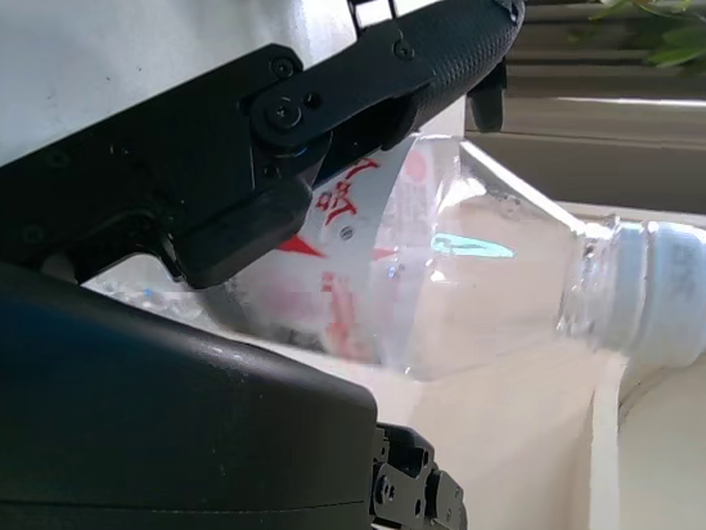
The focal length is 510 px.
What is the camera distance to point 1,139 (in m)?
0.130

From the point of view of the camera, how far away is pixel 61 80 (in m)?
0.144

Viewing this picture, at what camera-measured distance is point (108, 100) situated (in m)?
0.161

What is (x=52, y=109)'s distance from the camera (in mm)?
143

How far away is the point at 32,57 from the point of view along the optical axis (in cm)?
13.5

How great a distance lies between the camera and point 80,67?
0.150m
